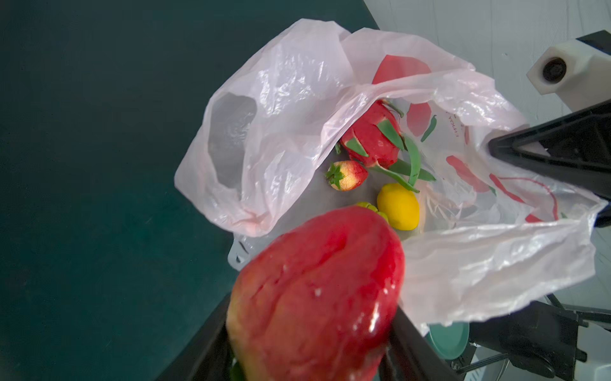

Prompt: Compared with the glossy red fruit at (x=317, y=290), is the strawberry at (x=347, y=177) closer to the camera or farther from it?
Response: farther

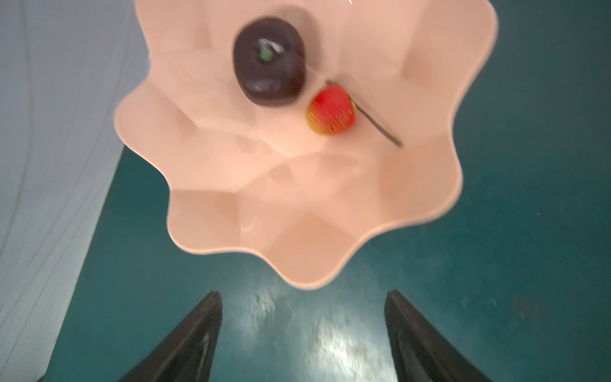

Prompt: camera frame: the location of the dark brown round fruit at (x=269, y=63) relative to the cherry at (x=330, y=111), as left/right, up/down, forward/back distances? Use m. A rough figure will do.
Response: left by 0.05 m, up by 0.03 m and back by 0.01 m

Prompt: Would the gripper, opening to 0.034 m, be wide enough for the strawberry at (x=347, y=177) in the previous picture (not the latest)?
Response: no

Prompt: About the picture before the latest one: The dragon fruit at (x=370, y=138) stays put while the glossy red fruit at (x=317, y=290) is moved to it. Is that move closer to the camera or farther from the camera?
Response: farther

